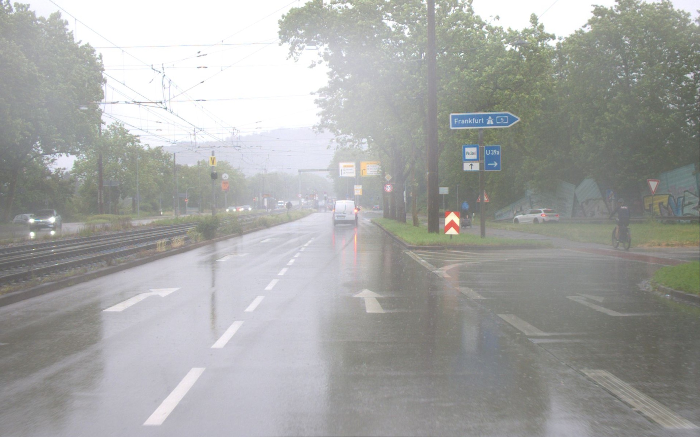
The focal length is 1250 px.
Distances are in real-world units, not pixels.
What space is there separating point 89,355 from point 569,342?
33637 mm

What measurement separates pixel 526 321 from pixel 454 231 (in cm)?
537

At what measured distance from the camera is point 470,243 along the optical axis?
4118 centimetres

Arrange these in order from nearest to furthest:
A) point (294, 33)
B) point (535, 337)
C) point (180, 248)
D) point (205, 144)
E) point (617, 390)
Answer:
point (617, 390)
point (180, 248)
point (535, 337)
point (205, 144)
point (294, 33)

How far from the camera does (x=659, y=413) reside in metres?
9.34

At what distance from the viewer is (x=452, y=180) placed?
4475 centimetres

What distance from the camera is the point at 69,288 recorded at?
70.3 feet

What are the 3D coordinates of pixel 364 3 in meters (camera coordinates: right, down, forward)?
(0.80, -9.96, 59.33)

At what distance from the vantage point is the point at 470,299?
41435mm

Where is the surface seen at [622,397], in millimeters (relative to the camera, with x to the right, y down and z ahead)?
(2232, 1479, 10137)

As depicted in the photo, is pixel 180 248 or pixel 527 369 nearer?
pixel 180 248

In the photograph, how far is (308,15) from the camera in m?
59.8

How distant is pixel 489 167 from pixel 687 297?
2353 centimetres

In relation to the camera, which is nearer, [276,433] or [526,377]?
[276,433]

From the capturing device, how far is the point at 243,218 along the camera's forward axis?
57727 millimetres

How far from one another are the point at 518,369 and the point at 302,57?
2355 cm

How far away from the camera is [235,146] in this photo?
169ft

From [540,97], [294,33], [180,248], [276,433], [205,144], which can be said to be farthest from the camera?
[294,33]

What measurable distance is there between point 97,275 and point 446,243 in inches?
743

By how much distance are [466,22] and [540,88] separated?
17.2 feet

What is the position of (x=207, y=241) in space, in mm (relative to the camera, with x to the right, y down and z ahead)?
(-4982, 960, 44408)

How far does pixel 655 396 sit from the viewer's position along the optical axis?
10.2 m

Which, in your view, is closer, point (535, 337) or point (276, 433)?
point (276, 433)
